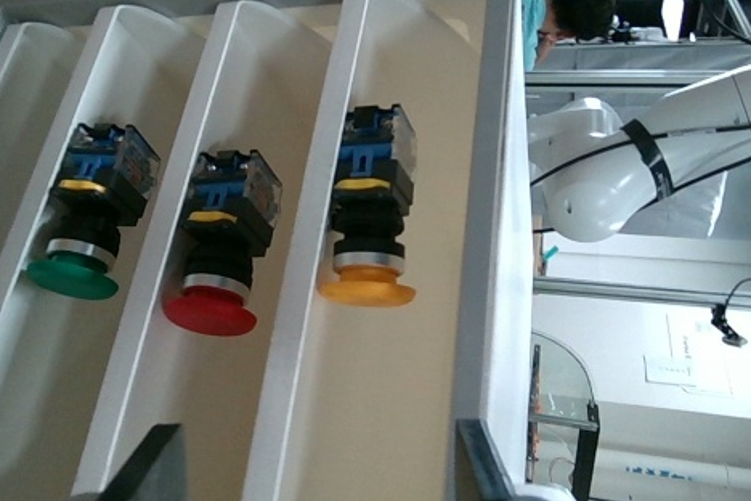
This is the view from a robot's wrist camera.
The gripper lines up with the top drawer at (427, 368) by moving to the right.
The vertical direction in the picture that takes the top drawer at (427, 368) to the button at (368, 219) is up.
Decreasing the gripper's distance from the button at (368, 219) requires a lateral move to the right.
